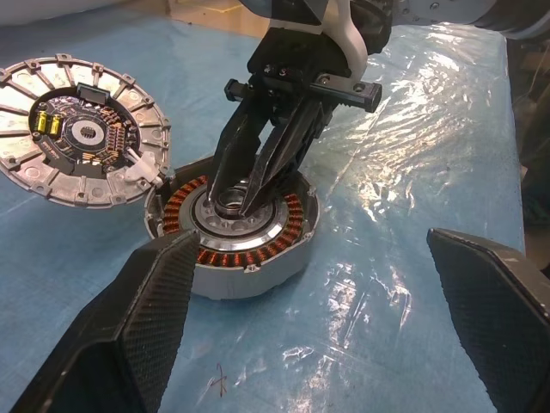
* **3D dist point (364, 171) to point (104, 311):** 238 millimeters.
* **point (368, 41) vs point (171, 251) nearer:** Point (171, 251).
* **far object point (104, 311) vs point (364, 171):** Point (364, 171).
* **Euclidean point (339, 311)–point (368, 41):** 156 millimeters.
